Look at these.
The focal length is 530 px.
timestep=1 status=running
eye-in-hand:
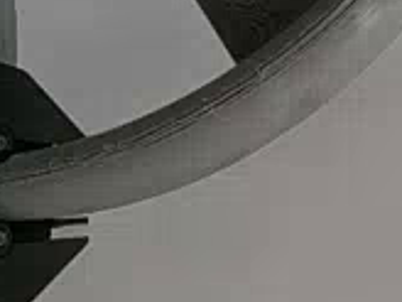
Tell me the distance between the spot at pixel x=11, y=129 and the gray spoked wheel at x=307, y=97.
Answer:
Looks like 65mm.
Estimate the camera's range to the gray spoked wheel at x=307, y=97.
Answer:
Approximately 114mm.
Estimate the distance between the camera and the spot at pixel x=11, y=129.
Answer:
The depth is 125mm.
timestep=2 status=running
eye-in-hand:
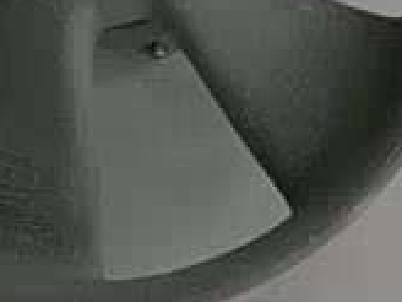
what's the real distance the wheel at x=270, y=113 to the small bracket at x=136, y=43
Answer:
Best guess: 109mm.
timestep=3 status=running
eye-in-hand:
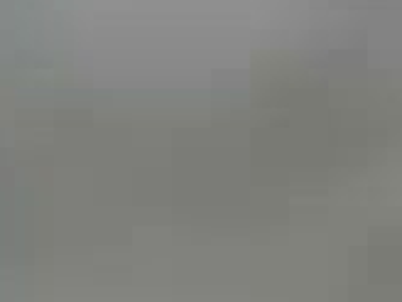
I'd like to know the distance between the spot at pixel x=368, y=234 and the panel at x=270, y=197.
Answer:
approx 75mm
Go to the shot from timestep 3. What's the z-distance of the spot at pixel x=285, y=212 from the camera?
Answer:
373mm.
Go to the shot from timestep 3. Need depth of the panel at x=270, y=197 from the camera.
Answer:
379mm or so.
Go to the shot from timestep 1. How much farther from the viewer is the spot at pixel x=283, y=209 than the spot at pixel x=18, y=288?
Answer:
Estimated 268mm.
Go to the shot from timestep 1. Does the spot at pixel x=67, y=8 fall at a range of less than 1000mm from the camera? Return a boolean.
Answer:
true
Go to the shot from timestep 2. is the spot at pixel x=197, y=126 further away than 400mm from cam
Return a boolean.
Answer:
false
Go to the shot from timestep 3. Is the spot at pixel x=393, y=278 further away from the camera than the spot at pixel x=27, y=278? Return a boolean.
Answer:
false
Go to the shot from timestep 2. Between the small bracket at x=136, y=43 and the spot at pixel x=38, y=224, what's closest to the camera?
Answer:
The spot at pixel x=38, y=224, it seems.
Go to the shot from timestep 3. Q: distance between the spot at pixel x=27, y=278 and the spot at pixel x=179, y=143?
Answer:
It comes to 155mm.
